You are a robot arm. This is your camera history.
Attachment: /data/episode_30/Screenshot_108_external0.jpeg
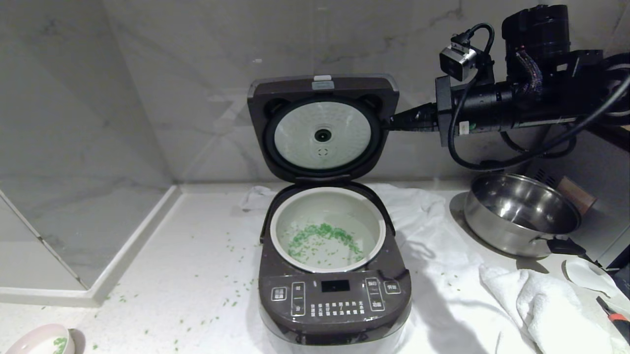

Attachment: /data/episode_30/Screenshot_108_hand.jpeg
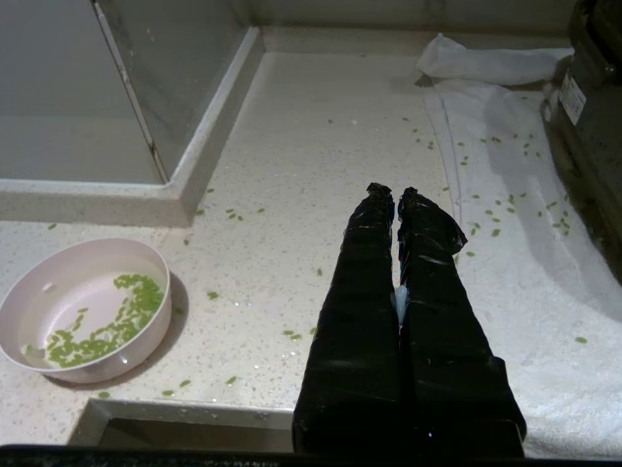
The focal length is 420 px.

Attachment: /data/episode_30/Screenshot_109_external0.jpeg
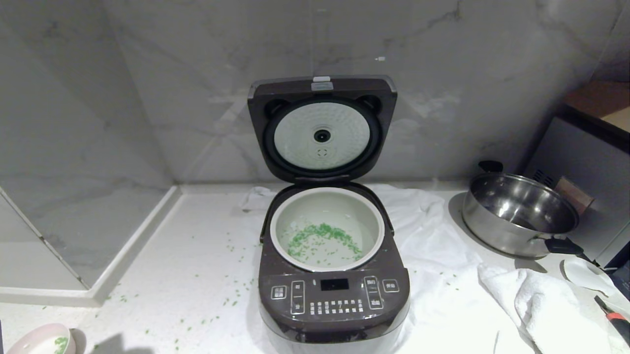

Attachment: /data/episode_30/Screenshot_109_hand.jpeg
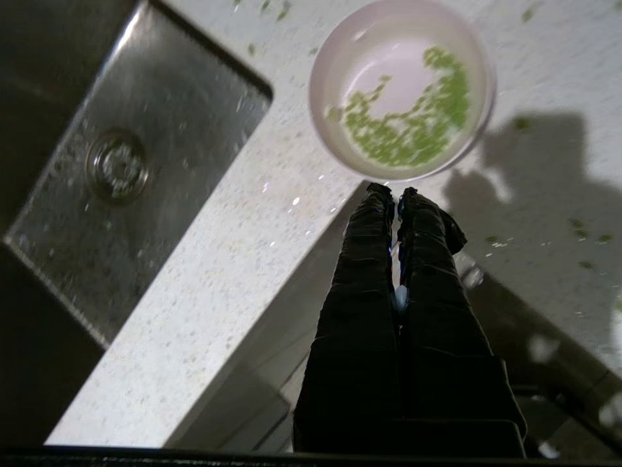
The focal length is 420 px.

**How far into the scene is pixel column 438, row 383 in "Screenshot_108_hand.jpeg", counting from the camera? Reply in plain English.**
The estimated depth of pixel column 438, row 383 in "Screenshot_108_hand.jpeg" from the camera is 7.3 cm.

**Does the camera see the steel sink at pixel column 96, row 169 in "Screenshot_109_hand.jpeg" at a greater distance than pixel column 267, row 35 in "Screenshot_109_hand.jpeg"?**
yes

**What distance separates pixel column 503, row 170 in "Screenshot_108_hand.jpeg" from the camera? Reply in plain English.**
The depth at pixel column 503, row 170 in "Screenshot_108_hand.jpeg" is 47.4 cm.

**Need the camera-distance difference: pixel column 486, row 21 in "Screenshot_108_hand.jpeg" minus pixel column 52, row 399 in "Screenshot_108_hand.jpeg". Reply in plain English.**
Measured from the camera, pixel column 486, row 21 in "Screenshot_108_hand.jpeg" sits behind pixel column 52, row 399 in "Screenshot_108_hand.jpeg" by 32.7 cm.

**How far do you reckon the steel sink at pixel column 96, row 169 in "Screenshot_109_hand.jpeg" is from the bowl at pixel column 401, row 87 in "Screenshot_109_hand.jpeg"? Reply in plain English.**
The direct distance between the steel sink at pixel column 96, row 169 in "Screenshot_109_hand.jpeg" and the bowl at pixel column 401, row 87 in "Screenshot_109_hand.jpeg" works out to 53.7 cm.

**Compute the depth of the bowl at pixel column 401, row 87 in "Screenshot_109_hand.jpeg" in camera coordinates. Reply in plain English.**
The estimated depth of the bowl at pixel column 401, row 87 in "Screenshot_109_hand.jpeg" from the camera is 30.9 cm.

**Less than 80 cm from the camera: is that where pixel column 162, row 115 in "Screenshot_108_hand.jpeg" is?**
yes

